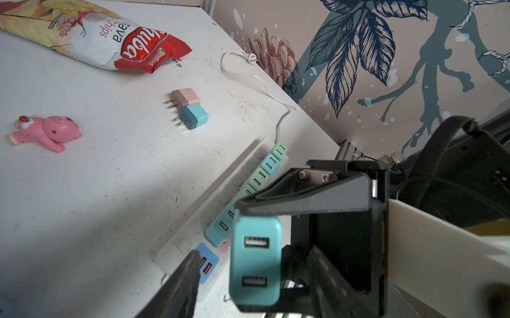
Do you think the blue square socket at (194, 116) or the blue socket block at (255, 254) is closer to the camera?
blue socket block
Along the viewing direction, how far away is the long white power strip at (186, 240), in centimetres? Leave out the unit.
23.9
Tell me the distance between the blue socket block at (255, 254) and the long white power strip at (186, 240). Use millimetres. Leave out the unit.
187
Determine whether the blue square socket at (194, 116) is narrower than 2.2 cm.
No
